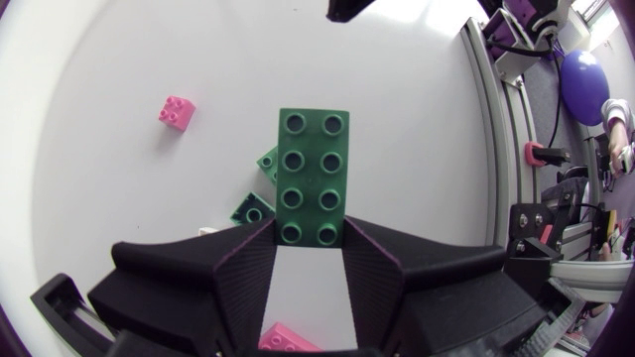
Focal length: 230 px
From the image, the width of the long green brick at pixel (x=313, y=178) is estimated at 1in.
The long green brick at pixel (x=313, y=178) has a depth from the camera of 4in.
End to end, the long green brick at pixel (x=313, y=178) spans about 2in.
